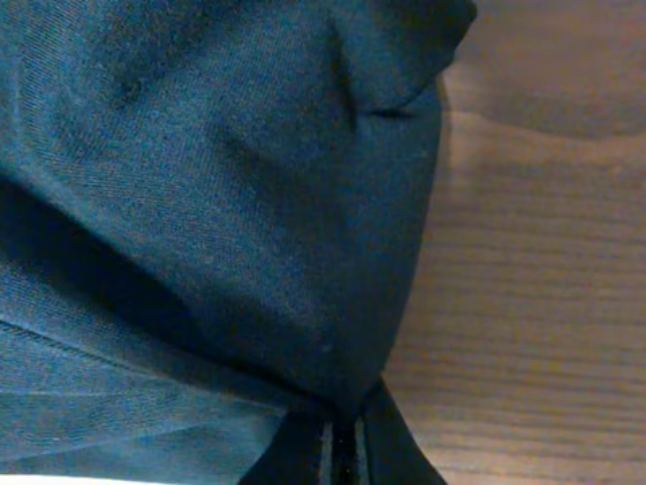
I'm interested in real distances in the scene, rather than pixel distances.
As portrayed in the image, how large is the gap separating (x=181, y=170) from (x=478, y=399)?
0.335 feet

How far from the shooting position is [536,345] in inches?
4.70

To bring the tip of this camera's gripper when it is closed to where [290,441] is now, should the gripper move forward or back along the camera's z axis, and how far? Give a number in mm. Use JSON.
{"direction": "back", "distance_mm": 31}

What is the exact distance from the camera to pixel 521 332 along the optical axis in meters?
0.120

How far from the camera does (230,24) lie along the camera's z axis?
0.399 feet

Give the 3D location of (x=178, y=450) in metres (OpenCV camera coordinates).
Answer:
(-0.040, 0.058, 0.123)

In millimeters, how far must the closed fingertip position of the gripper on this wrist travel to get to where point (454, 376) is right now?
41

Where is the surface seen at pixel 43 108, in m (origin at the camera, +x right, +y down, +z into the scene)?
(-0.078, -0.037, 0.124)

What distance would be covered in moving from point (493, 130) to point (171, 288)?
101 millimetres

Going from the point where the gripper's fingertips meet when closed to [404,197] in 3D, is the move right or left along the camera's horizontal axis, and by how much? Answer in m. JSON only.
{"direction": "right", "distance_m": 0.018}

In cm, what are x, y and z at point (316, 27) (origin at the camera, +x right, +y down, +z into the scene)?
(-0.2, -5.9, 12.0)

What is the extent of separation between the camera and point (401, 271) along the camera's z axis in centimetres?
12.0

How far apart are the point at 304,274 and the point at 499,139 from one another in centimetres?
6.7

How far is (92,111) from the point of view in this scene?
0.402 ft

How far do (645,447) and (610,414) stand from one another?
0.013 m

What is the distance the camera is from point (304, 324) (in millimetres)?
115

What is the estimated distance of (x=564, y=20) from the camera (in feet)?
0.402

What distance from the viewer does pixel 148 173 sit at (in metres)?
0.119

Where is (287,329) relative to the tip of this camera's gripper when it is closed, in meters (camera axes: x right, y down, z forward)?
(-0.014, -0.011, 0.021)

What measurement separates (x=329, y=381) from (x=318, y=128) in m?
0.069

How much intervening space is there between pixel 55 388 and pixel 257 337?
0.187 ft

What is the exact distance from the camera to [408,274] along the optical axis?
0.396 ft
